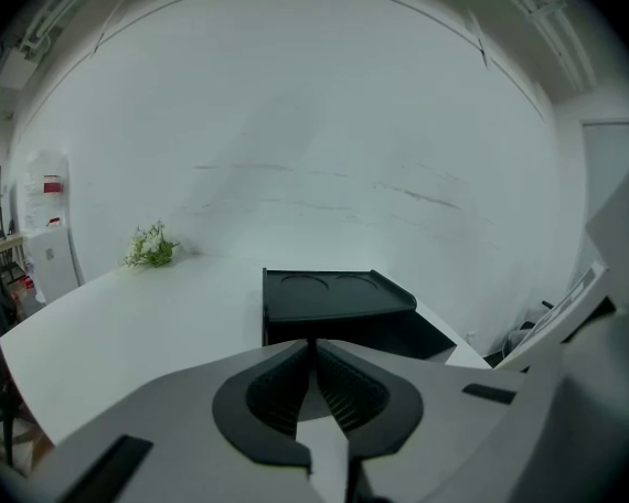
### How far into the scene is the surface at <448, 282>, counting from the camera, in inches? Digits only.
24.3

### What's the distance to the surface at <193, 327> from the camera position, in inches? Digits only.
8.8

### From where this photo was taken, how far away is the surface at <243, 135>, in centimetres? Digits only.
43.4

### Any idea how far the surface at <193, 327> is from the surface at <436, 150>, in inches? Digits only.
33.2

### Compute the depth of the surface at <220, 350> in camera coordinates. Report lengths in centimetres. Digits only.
19.6

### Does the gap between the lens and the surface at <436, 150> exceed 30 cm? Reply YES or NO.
YES

